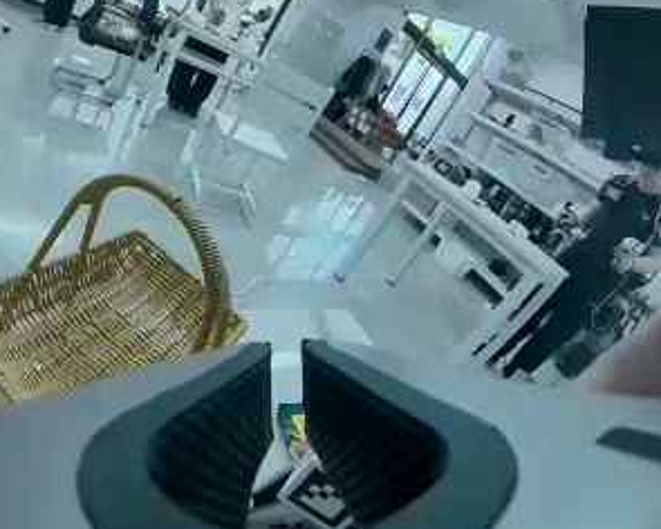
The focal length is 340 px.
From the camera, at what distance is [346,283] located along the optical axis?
6.392ft

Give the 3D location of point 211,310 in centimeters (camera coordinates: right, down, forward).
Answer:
(-7.1, 3.0, 20.4)

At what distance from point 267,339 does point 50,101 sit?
203.8 cm

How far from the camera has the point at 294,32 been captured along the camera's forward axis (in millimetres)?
4282

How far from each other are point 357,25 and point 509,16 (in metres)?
2.362

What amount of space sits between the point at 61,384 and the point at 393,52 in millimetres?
5527

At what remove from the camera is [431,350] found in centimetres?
190.7

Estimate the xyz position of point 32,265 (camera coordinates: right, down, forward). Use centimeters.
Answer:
(-23.2, 1.5, 21.3)

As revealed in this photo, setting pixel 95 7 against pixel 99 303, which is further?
pixel 95 7

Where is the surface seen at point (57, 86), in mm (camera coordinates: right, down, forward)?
(-1837, -1105, 1601)

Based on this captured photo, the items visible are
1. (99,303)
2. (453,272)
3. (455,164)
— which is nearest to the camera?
(99,303)

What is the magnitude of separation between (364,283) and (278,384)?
1514 millimetres

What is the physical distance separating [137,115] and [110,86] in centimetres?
45.6

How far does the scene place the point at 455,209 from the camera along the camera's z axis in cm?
146.1

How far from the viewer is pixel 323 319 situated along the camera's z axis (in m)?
0.808

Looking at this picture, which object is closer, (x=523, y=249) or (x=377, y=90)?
(x=523, y=249)

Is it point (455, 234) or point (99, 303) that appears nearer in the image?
point (99, 303)

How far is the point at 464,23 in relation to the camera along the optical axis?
3.796 meters

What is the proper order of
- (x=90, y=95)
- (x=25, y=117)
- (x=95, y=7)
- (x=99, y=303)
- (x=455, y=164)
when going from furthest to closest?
(x=455, y=164) > (x=90, y=95) > (x=95, y=7) > (x=25, y=117) > (x=99, y=303)

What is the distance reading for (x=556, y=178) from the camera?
2784mm

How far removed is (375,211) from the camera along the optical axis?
340.1 cm

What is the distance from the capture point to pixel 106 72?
2.243 metres

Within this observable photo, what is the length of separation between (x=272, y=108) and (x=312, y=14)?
13.549 ft
